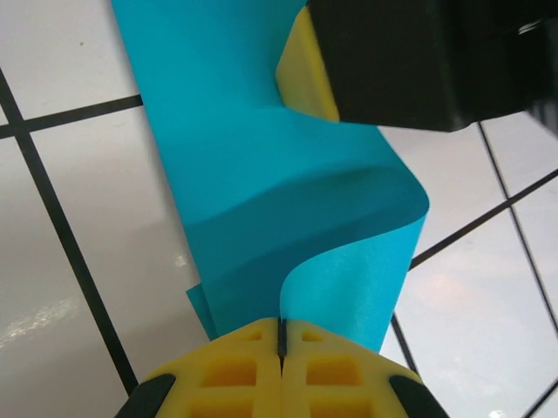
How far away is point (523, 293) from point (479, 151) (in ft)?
0.265

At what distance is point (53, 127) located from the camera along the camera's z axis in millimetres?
106

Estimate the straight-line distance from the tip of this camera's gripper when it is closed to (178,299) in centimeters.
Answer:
4.1

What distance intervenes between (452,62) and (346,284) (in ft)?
0.215

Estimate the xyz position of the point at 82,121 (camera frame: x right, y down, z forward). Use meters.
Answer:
(-0.063, -0.029, 0.110)

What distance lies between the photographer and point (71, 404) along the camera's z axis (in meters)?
0.100

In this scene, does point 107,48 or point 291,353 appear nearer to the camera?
point 291,353

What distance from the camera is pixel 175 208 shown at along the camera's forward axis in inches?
4.66

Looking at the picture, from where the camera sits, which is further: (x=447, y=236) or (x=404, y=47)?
(x=447, y=236)

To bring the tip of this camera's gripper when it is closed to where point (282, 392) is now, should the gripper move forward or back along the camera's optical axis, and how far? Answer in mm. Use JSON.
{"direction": "back", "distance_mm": 35}

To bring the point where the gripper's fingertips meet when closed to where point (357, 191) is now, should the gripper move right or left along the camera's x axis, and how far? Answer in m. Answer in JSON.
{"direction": "right", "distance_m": 0.031}

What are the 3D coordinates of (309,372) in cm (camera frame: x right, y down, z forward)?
(0.6, 3.2, 6.8)

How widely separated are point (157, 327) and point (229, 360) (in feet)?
0.166

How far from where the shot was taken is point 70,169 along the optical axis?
0.350 ft

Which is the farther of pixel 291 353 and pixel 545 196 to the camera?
pixel 545 196

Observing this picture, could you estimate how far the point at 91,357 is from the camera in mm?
103

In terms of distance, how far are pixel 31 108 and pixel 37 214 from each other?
0.033 m

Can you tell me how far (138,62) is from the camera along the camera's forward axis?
0.386 ft

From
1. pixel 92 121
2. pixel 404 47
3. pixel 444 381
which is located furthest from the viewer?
pixel 444 381

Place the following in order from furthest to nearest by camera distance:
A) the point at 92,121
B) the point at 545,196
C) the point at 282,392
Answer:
the point at 545,196 → the point at 92,121 → the point at 282,392

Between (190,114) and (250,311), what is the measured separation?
0.239ft

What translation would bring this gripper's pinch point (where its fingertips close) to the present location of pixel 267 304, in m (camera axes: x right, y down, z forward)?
(-0.005, -0.001, 0.030)

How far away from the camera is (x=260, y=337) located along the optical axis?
0.080 meters

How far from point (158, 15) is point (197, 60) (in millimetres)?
20

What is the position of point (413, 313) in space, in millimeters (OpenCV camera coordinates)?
(61, 46, 153)

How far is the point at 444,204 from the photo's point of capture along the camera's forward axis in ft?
0.554

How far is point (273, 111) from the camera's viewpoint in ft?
0.444
